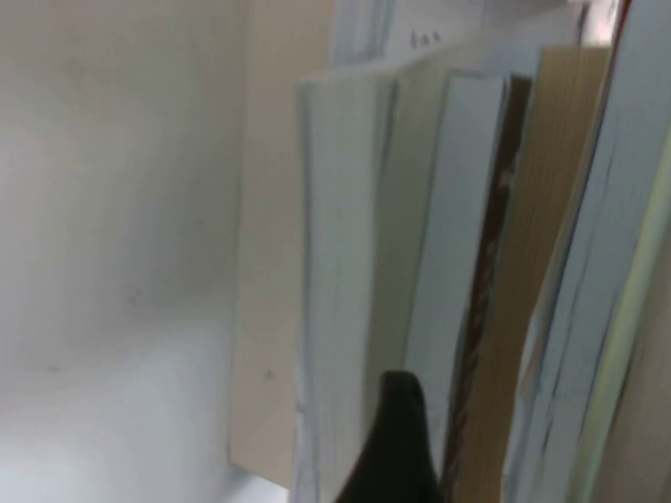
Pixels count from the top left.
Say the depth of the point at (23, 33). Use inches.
In camera coordinates, the point at (23, 33) has a depth of 5.0 inches.
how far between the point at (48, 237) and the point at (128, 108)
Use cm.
Going straight from the point at (48, 237) to the point at (128, 108) covers 3.6 centimetres.
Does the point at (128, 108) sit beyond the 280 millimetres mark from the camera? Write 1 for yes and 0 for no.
0
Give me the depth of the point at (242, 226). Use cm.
The point at (242, 226) is at a depth of 19.9 centimetres.
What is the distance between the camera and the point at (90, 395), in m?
The camera sees the point at (90, 395) at a depth of 0.159 metres.
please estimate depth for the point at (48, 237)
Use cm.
The distance between the lens and the point at (48, 237) is 14.1 centimetres.
